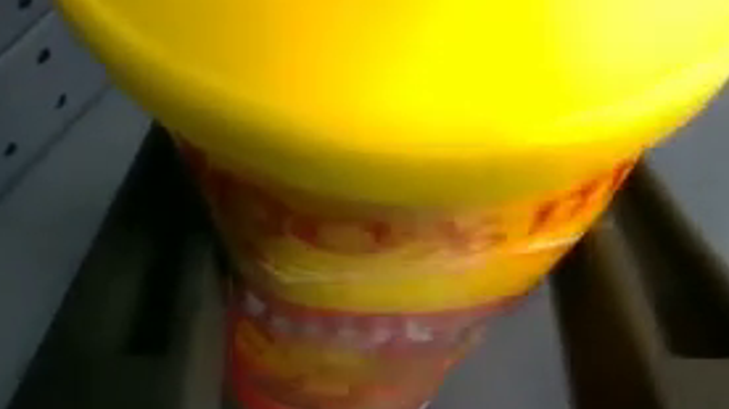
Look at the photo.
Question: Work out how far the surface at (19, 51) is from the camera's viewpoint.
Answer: roughly 272 millimetres

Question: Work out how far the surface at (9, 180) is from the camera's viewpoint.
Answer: roughly 285 millimetres

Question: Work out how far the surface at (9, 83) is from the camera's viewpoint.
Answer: roughly 273 millimetres

